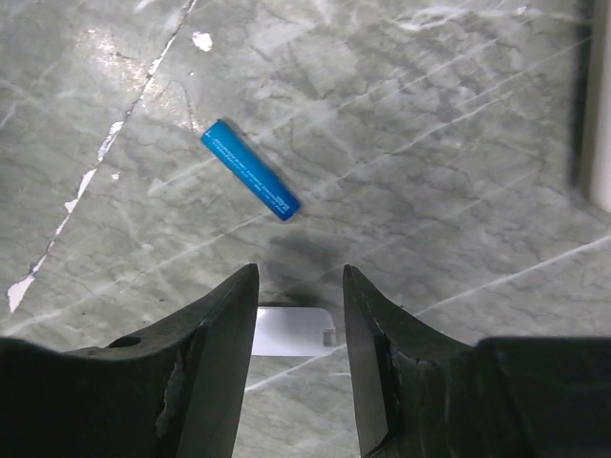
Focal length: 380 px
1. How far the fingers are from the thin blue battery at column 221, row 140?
2.3in, roughly.
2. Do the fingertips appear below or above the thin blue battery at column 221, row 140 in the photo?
The fingertips appear below the thin blue battery at column 221, row 140 in the photo.
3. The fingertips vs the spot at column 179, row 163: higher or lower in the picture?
In the picture, the fingertips appear lower than the spot at column 179, row 163.
